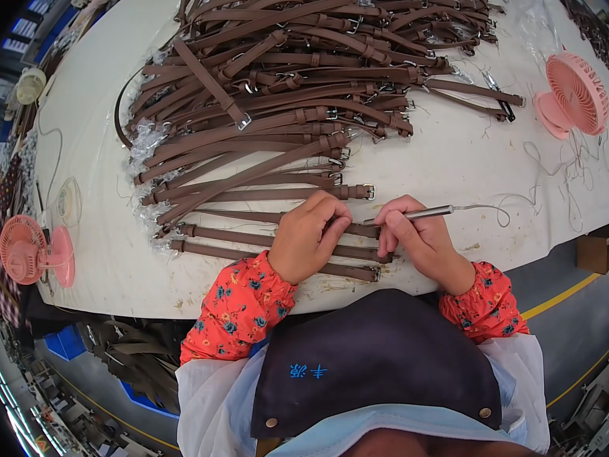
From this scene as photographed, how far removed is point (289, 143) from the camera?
12.36 inches

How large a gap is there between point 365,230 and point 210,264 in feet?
0.804

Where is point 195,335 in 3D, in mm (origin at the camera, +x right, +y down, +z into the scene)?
(-159, 152, 295)

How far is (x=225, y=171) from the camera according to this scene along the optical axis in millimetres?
349

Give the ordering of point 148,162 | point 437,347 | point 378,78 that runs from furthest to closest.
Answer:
point 148,162
point 378,78
point 437,347

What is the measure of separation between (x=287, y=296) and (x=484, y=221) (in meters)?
0.313

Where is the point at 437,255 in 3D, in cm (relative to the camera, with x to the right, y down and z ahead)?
(14.5, 2.9, 23.2)

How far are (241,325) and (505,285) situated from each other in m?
0.357

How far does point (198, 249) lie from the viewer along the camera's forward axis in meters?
0.361

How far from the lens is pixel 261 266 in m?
0.287

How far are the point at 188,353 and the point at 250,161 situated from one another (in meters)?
0.299

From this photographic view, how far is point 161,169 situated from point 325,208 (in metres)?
0.281

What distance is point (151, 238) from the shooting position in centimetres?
36.2

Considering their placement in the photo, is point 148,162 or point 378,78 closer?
point 378,78

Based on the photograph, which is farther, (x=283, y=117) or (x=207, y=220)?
(x=207, y=220)

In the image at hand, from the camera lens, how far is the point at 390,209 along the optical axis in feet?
0.808

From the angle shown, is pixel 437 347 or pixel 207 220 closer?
pixel 437 347

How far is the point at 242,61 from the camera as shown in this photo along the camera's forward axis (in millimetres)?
239

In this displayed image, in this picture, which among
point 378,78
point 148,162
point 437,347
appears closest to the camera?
point 437,347

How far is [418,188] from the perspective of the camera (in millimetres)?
311

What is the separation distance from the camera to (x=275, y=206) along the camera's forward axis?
1.121 ft

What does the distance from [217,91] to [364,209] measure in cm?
25.8

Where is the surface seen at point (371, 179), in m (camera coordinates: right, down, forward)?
(0.092, -0.068, 0.320)
